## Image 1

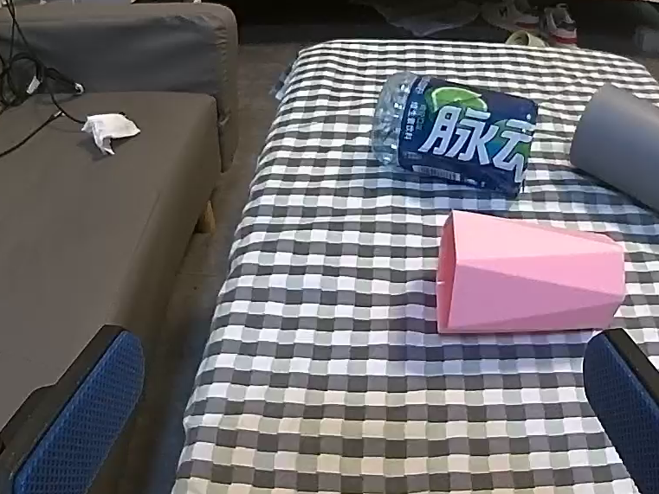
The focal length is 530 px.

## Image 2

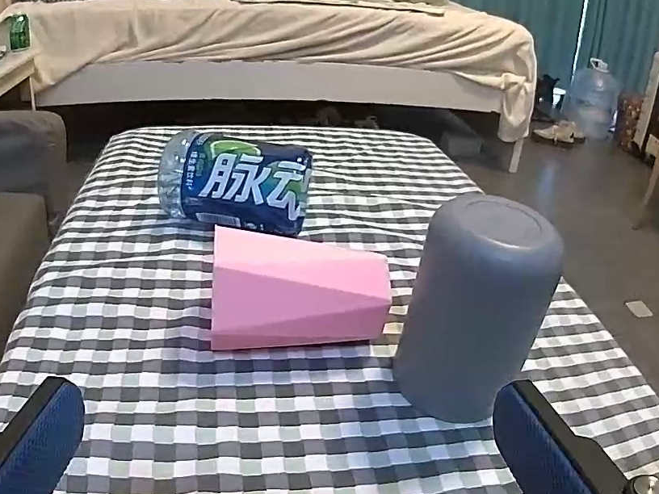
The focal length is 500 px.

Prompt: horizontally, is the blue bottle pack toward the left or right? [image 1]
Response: Right

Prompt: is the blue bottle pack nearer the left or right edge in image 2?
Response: Left

